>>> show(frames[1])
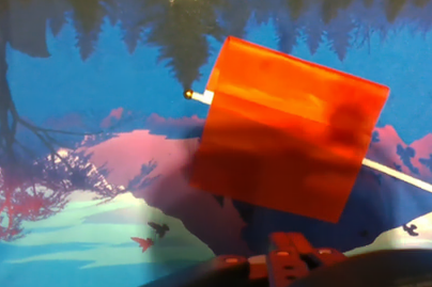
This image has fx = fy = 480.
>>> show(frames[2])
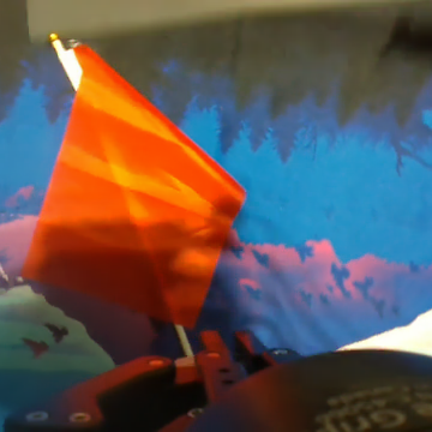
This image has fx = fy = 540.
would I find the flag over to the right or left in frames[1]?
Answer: Right
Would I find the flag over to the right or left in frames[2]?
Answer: Left
